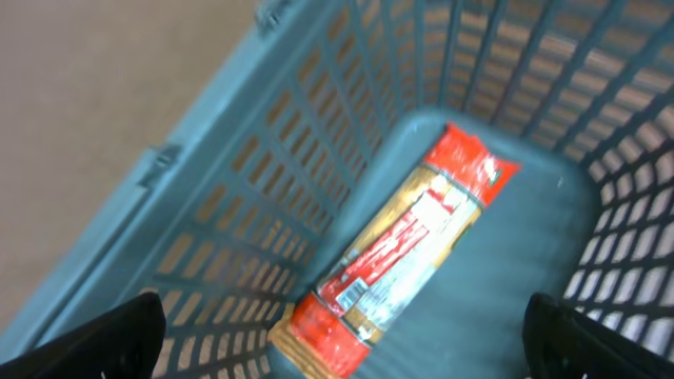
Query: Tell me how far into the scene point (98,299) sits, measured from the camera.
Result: It's 174 mm away.
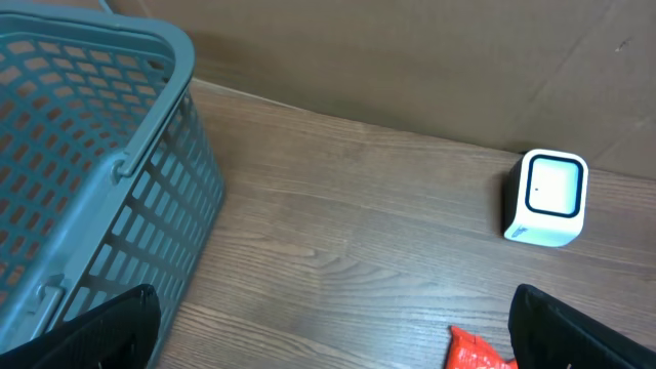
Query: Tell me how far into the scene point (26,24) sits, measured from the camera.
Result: It's 372 mm away.
